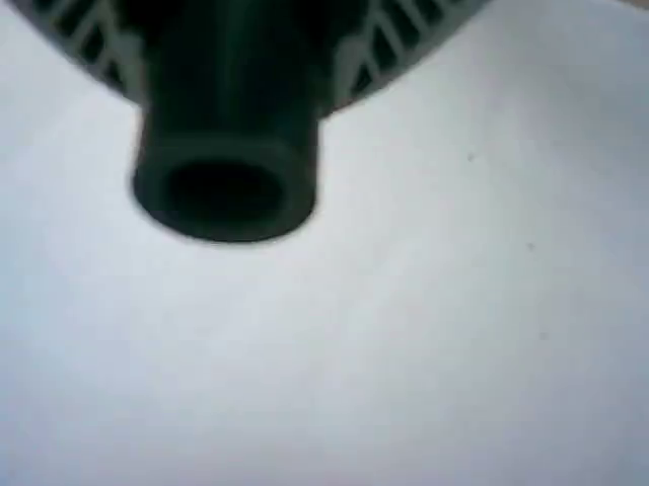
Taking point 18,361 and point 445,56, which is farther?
point 18,361

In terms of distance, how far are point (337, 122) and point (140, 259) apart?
0.113 m

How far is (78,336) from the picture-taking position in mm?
239

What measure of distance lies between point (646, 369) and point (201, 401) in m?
0.234

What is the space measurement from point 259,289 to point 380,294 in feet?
0.194

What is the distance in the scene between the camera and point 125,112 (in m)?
0.191

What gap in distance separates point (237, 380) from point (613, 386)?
19.7 cm

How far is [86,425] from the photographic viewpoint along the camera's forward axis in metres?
0.266

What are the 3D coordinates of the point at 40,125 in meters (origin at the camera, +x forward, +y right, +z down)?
(0.194, -0.117, -0.047)

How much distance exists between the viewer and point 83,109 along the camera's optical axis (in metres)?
0.191

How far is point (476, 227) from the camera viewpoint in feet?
0.677

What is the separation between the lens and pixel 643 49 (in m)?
0.174

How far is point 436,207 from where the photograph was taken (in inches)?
7.99

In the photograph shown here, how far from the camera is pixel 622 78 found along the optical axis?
0.178m

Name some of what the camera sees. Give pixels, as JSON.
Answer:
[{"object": "black sleeve", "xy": [225, 167]}]

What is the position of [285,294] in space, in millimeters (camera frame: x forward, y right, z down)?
(225, -16, 29)
